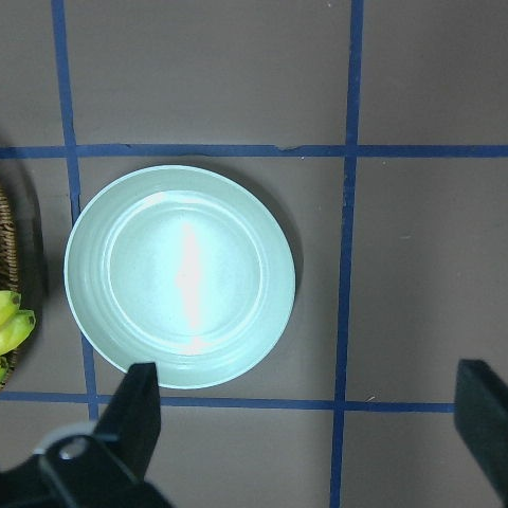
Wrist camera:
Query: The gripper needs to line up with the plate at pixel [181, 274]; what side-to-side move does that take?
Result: Looks like 98 mm to the left.
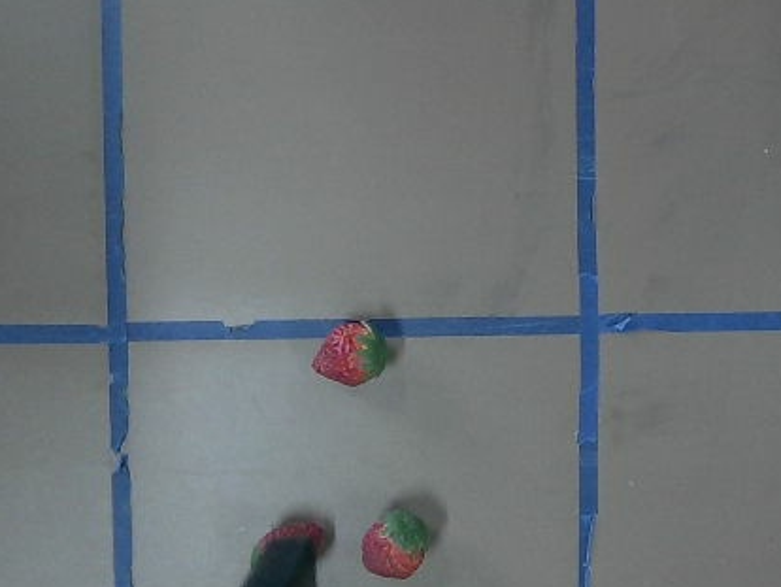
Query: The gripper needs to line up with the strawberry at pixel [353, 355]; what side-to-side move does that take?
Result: Looks like 92 mm to the left.
